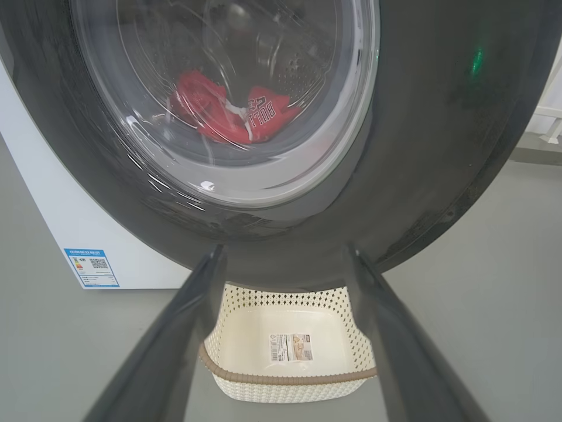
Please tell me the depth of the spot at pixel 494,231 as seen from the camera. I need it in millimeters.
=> Approximately 909 mm.
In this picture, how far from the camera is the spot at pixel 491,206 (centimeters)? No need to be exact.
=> Approximately 103 cm.
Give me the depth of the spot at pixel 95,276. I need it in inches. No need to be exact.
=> Approximately 22 in.
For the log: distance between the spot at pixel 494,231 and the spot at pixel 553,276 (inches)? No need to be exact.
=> Approximately 8 in.
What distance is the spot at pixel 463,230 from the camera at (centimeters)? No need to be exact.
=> Approximately 89 cm.
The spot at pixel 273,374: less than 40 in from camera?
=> Yes.
